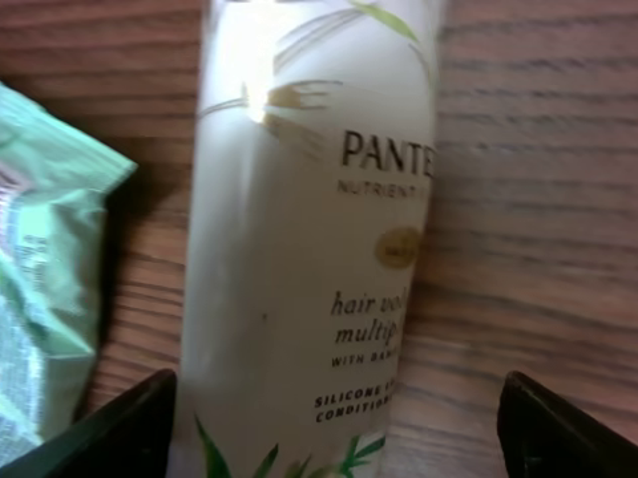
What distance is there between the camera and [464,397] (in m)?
0.121

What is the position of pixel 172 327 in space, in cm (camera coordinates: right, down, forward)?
(-4.6, 2.8, 13.7)

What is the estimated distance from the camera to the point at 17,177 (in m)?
0.105

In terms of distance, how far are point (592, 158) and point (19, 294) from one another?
0.505 feet

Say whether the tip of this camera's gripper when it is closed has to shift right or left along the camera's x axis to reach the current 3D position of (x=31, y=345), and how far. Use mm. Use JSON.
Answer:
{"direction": "left", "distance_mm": 80}

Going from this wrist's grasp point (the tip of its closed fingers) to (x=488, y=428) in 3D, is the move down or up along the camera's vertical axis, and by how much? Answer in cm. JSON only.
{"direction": "down", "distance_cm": 2.0}

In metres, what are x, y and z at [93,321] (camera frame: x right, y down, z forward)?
(-0.066, 0.025, 0.130)

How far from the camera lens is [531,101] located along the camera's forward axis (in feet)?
0.367

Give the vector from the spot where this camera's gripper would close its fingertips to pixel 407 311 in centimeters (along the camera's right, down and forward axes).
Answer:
(2.1, -1.4, 2.8)

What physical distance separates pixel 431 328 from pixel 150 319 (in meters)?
0.087

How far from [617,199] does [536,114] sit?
0.031 meters

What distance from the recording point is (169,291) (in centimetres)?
13.7

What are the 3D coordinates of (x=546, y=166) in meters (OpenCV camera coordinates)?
(0.061, -0.019, 0.112)

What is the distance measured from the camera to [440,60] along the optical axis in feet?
0.378

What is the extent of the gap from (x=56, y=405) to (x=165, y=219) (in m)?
0.062

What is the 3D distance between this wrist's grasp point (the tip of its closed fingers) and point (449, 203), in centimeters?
5.9

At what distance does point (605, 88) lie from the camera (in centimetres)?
10.8

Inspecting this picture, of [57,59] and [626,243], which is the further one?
[57,59]

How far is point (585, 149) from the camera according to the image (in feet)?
0.362

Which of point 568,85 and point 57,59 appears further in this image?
point 57,59

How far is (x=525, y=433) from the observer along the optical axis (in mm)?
81

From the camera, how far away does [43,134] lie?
112 millimetres
